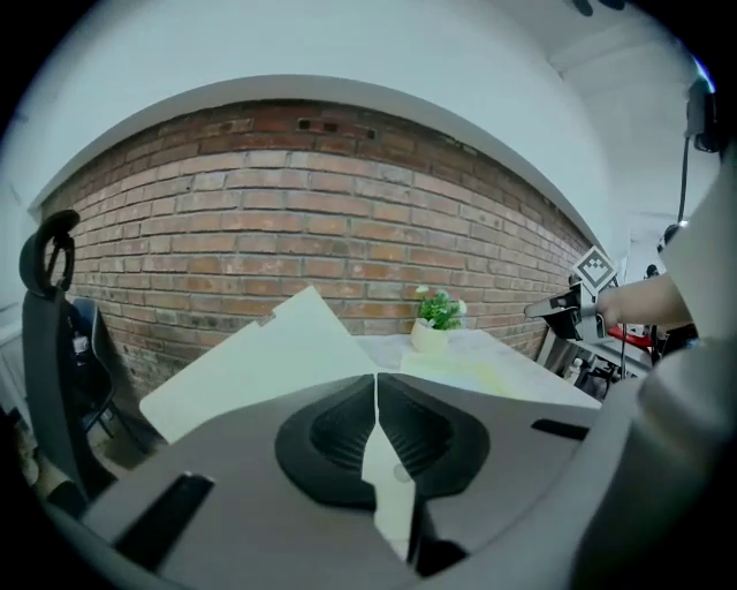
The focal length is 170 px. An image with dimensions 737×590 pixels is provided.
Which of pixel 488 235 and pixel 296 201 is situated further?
pixel 488 235

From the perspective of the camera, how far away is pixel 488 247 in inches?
23.56

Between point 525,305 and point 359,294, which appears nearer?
point 359,294

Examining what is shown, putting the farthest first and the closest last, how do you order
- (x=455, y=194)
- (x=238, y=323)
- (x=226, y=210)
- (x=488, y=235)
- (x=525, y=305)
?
(x=525, y=305)
(x=488, y=235)
(x=455, y=194)
(x=238, y=323)
(x=226, y=210)

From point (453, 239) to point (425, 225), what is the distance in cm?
11.9

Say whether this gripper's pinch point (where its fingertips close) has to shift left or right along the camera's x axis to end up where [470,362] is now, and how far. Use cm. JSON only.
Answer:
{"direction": "right", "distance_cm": 23.9}

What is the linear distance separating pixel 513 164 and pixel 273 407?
871 mm

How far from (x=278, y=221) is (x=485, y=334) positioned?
82.7cm

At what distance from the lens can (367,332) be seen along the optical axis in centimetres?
55.5

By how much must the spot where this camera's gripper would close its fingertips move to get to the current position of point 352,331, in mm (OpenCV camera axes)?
(-65, 72, 432)

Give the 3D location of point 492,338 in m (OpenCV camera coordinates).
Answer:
(0.483, 0.185, 0.598)

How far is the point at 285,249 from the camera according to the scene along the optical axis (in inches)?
17.34

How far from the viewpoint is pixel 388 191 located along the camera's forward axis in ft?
1.54

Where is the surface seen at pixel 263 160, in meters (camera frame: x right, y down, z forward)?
(-0.297, -0.362, 0.367)

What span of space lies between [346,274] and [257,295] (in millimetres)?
266

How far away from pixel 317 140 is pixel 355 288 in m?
0.45

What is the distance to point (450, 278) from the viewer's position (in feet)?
1.92

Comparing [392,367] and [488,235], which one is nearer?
[392,367]

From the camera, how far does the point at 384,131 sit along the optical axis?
1.367 ft

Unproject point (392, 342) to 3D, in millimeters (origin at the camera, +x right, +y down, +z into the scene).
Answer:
(67, 161, 531)

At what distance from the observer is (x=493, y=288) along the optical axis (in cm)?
65.2

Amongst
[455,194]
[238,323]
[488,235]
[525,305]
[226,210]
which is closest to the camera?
[226,210]

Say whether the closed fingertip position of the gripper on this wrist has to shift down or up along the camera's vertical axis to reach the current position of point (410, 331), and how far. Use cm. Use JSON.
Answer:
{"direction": "down", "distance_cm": 8.5}

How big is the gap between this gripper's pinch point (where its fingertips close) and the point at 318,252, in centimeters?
41.9

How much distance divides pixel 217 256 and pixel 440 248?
68.8 centimetres

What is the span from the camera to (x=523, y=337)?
2.659ft

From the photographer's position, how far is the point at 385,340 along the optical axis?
0.54 m
